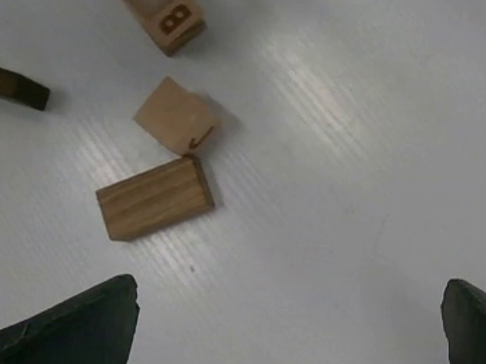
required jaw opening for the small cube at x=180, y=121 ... 4 cm.
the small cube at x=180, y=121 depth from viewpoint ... 28 cm.
